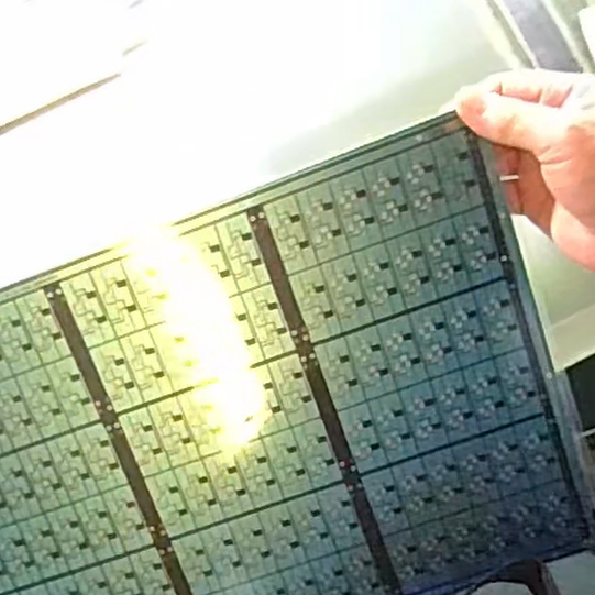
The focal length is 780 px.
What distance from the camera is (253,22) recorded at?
68.5 cm

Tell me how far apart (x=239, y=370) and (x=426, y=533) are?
16.0 cm

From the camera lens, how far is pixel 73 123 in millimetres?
650

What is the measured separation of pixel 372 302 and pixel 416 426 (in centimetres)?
8.2

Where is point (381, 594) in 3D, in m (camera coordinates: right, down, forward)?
(0.054, 0.193, 0.494)

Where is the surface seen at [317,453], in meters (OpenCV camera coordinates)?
(0.012, 0.098, 0.476)

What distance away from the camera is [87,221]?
0.683 metres

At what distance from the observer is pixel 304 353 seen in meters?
0.466

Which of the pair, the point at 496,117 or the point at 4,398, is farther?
the point at 4,398

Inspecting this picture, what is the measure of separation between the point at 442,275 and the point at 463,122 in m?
0.085

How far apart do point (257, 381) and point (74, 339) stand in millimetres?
113

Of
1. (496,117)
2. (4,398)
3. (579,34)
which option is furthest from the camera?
(579,34)

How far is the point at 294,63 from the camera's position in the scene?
71.6 centimetres

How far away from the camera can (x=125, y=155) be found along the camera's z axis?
673 millimetres

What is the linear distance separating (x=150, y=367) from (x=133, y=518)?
100 millimetres

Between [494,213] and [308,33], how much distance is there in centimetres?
33.0

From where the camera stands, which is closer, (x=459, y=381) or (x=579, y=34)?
(x=459, y=381)

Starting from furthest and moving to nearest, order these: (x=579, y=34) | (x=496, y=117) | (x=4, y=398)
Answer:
1. (x=579, y=34)
2. (x=4, y=398)
3. (x=496, y=117)

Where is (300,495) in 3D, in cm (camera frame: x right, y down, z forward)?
(0.2, 12.6, 48.2)

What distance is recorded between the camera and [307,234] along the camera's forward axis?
1.487 ft

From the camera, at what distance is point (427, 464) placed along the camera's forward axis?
48.3cm

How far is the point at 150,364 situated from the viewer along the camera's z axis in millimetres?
464
